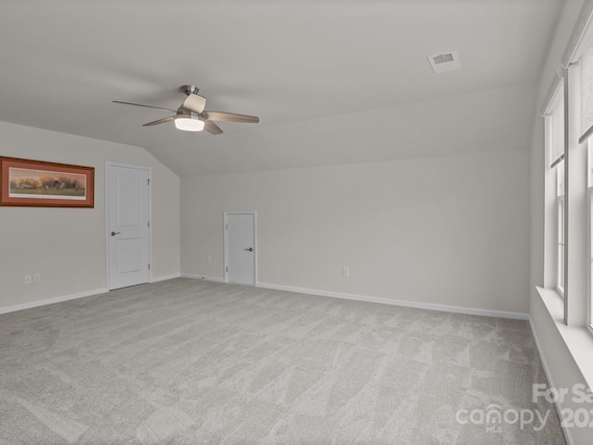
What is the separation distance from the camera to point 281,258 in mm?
5859

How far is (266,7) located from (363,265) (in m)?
3.80

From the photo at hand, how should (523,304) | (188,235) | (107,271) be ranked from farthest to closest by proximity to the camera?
(188,235)
(107,271)
(523,304)

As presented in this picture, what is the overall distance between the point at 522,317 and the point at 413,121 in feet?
9.15

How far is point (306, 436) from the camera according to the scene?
6.33 ft

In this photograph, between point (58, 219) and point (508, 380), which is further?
point (58, 219)

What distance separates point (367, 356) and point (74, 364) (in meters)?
2.63

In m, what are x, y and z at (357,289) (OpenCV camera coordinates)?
(0.97, 1.05, 5.11)

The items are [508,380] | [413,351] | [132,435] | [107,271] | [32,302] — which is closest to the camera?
[132,435]

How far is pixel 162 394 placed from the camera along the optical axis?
2.43 metres

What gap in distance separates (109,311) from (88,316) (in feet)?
0.91

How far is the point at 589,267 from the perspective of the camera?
1.93 m

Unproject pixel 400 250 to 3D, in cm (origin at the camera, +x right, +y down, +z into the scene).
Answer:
(154, 41, 476)

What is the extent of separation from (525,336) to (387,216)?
7.30 ft

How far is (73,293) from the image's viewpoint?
5.37m

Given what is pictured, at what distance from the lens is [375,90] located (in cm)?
338

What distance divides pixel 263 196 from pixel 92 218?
2889 millimetres

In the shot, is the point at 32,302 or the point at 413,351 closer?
the point at 413,351

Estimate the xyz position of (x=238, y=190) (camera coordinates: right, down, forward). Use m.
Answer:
(-1.13, -0.63, 6.39)

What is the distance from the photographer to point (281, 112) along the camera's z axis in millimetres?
4164

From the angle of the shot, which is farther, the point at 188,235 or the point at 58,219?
the point at 188,235

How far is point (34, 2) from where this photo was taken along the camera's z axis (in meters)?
2.09

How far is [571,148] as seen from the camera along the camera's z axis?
2.03 m
